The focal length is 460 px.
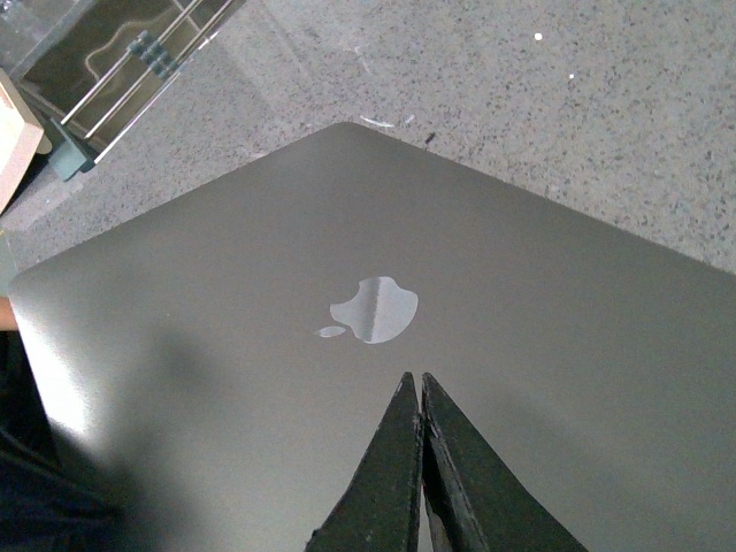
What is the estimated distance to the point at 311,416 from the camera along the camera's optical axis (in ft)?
0.612

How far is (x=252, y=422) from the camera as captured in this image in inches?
7.55

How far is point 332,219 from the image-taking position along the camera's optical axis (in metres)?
0.266

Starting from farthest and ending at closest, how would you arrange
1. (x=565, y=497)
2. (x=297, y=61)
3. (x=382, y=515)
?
(x=297, y=61) → (x=565, y=497) → (x=382, y=515)

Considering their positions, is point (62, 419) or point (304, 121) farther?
point (304, 121)

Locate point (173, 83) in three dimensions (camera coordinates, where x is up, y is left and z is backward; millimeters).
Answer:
(215, 211, -492)

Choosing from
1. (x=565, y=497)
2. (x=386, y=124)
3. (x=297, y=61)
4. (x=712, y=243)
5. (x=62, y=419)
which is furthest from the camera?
(x=297, y=61)

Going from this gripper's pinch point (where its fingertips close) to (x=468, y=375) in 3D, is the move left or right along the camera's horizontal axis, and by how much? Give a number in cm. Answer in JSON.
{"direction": "right", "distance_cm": 3.2}

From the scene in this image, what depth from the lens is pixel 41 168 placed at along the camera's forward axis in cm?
53.3

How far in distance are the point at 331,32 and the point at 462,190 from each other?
237 millimetres

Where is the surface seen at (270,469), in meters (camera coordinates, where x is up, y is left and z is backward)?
(-0.073, 0.038, -0.177)

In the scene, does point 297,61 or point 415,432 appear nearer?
point 415,432

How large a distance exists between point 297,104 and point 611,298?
278 mm

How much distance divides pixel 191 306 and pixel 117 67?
0.516 metres

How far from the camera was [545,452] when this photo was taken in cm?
15.7

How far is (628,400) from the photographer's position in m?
0.156

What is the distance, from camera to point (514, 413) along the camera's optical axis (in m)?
0.169

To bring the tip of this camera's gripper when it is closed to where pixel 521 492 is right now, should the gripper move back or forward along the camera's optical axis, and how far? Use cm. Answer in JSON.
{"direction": "back", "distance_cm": 3.4}

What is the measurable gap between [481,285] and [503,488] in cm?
14.6

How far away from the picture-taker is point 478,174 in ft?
0.809

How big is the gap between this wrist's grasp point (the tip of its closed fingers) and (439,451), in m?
0.024

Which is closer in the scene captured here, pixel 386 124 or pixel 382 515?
pixel 382 515

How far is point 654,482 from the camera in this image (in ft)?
0.454

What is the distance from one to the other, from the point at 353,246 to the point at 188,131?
263 millimetres

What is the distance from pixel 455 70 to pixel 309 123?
11.1 centimetres

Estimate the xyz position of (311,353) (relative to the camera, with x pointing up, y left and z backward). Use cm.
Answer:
(-3.2, 2.6, -20.7)

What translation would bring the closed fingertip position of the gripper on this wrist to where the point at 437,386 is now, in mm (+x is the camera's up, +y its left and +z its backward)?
(1, -6, 7)
